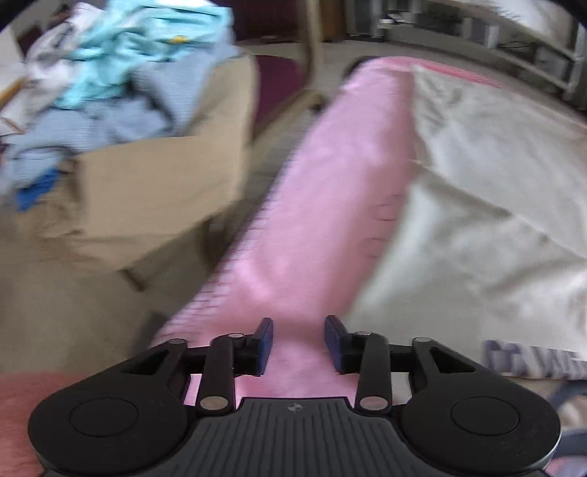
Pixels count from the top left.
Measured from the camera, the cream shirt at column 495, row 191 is 0.201 metres away.
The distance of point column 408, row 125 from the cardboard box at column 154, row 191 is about 0.274 metres.
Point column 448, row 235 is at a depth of 0.181 metres.
